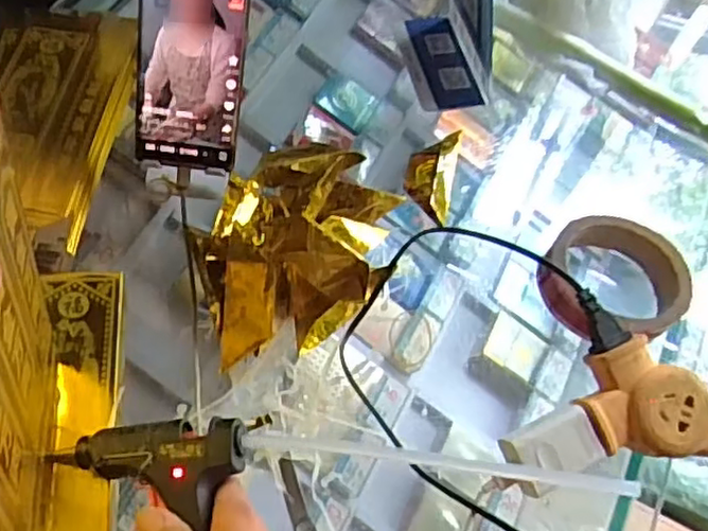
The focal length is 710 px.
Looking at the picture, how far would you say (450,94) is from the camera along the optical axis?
66.0 cm

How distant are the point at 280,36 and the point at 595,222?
0.368 meters

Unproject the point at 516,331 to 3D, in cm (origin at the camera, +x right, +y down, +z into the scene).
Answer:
(15.7, 6.8, 74.7)

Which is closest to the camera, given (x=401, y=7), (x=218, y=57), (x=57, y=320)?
(x=57, y=320)

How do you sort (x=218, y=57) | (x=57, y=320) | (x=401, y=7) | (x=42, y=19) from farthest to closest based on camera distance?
(x=401, y=7)
(x=42, y=19)
(x=218, y=57)
(x=57, y=320)

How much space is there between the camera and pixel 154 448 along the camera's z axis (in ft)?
1.225

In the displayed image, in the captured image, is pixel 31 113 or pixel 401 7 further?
pixel 401 7

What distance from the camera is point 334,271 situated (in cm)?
49.2

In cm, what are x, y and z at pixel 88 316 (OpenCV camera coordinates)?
(-17.8, 3.4, 45.1)

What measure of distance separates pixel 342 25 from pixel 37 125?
40.1 centimetres

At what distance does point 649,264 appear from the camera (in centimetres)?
56.3

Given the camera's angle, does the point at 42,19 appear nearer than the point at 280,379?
No

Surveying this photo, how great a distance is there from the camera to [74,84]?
54.8 cm

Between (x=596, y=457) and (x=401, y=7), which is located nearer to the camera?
(x=596, y=457)

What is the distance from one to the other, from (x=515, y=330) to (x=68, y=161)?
464mm

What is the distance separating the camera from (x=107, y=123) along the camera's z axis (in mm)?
547

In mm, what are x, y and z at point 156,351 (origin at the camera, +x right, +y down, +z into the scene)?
(-167, 72, 573)

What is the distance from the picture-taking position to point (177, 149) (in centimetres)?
51.8

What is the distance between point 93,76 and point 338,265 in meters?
0.256

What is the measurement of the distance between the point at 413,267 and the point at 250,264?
0.916ft

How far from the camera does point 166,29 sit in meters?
0.476

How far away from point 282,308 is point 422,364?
0.730 ft

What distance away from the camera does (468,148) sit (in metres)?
0.822
